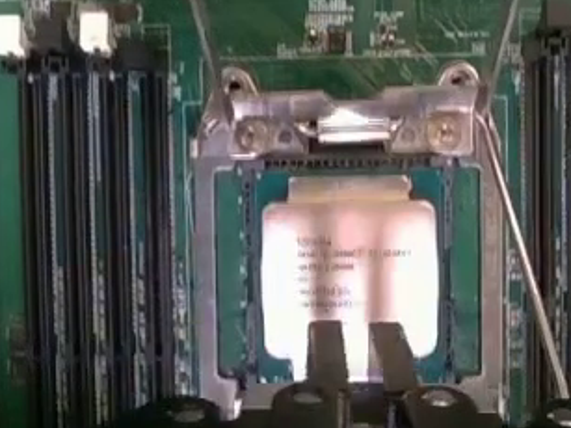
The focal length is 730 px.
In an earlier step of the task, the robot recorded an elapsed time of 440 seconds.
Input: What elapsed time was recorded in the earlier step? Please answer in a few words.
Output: 440 seconds
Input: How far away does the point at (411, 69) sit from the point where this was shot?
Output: 17.8 cm or so.
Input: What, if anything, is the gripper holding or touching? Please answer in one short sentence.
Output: The gripper does not appear to be holding anything, although its fingertips overlap the silver processor in view and may be touching it.
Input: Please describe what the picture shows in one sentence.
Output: The picture shows two dark gripper fingers in front of a silver processor seated in a metal socket frame on a green circuit board, with long dark slots on either side.
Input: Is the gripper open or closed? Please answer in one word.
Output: Open
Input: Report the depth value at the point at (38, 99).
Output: I'd say 17.8 cm.
